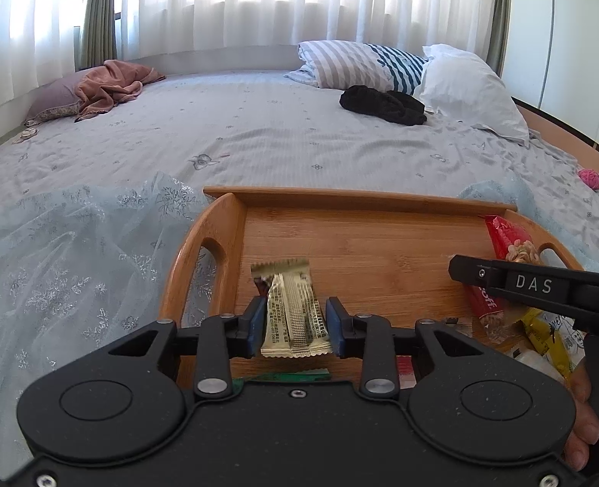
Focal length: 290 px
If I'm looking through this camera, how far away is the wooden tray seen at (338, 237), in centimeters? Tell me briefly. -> It's roughly 24.1 cm from the lens.
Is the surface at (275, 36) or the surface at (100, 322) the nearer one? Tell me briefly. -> Pretty sure it's the surface at (100, 322).
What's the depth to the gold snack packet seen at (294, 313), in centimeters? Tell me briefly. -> Around 15.4 cm.
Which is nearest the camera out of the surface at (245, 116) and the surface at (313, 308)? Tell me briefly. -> Looks like the surface at (313, 308).
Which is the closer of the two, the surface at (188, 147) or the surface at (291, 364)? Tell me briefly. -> Pretty sure it's the surface at (291, 364).
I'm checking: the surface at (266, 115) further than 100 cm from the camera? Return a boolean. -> false
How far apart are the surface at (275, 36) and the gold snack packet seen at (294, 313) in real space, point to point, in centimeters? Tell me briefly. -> roughly 150.7 cm
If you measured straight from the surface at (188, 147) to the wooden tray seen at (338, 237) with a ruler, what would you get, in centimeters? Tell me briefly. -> Somewhere around 29.7 cm.
